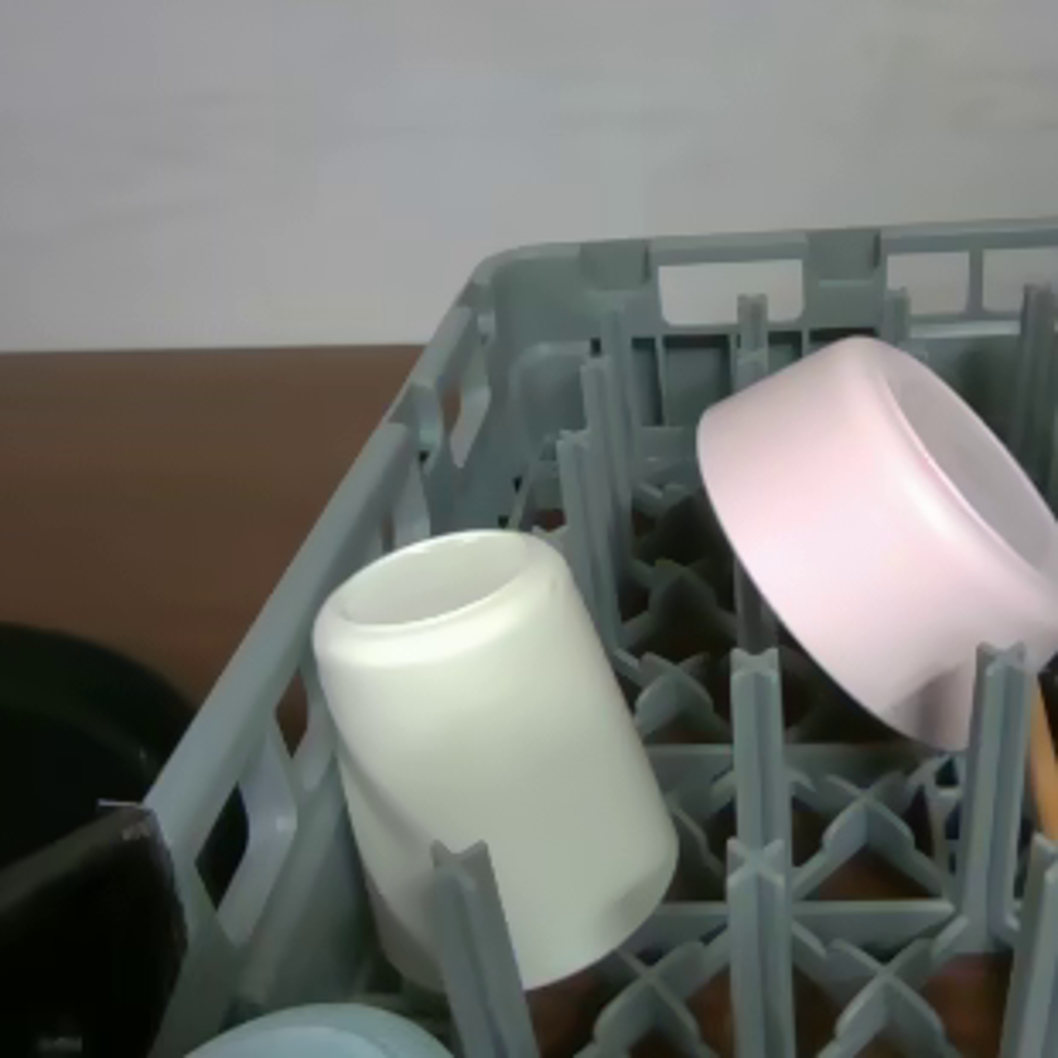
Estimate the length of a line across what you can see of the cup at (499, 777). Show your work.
Real size: about 10.1 cm
Opposite edges: (439, 536), (550, 980)
Size in pixels = sqrt((550 - 439)^2 + (980 - 536)^2) = 458 px
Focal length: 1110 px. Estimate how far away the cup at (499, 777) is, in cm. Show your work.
Depth = focal length * real size / size in pixels = 1110 * 10.1 / 458 = 24.5 cm
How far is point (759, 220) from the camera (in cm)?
59.2
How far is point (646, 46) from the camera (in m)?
0.554
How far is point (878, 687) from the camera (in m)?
0.263
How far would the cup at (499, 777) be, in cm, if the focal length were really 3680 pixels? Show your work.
Depth = focal length * real size / size in pixels = 3680 * 10.1 / 458 = 81.2 cm
